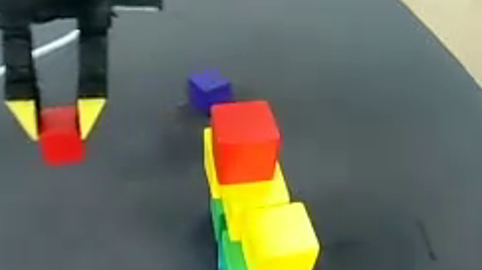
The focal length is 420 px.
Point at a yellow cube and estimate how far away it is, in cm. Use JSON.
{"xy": [280, 243], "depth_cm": 19.2}
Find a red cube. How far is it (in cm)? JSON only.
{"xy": [244, 132], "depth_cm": 20.3}
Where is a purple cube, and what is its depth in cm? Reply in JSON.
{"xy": [209, 88], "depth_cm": 38.3}
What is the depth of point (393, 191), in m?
0.33
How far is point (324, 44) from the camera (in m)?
0.50
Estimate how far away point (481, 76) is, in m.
1.95
